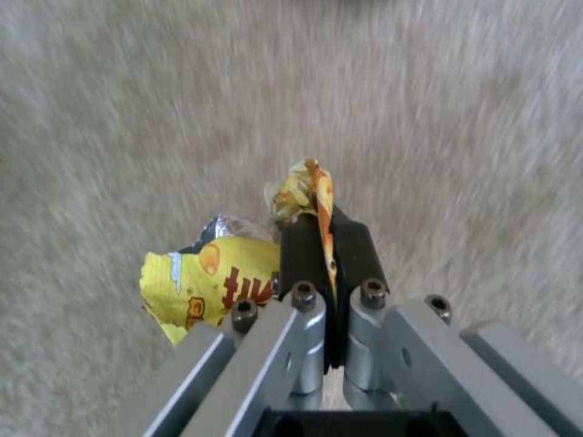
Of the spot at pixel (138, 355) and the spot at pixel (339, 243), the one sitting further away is the spot at pixel (138, 355).
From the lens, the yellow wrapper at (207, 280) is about 10.2 cm away.
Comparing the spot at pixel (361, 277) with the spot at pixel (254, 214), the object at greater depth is the spot at pixel (254, 214).
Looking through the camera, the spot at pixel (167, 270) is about 9.9 cm away.
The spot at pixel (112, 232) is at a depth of 16.5 cm.
